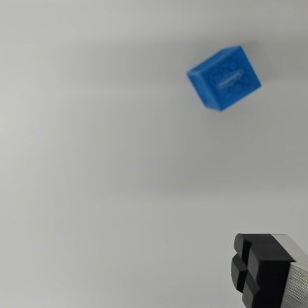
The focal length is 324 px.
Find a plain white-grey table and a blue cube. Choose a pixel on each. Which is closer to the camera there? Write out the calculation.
Plain white-grey table: pixel (61, 128), depth ≈ 42.9 cm
Blue cube: pixel (224, 77), depth ≈ 37.4 cm
Depths: 37.4 < 42.9
Answer: blue cube
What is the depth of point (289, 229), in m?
0.48
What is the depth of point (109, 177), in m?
0.45
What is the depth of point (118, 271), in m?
0.48
